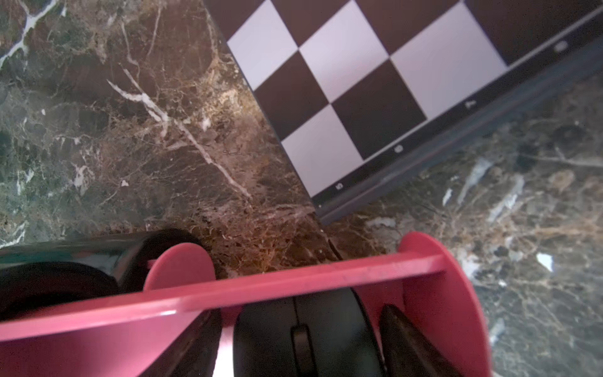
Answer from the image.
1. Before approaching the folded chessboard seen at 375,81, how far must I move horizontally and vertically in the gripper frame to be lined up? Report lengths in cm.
right 3.0, then up 8.8
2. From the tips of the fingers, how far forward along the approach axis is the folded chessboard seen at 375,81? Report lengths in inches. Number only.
1.3
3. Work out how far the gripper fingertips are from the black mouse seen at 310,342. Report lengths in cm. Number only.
2.1
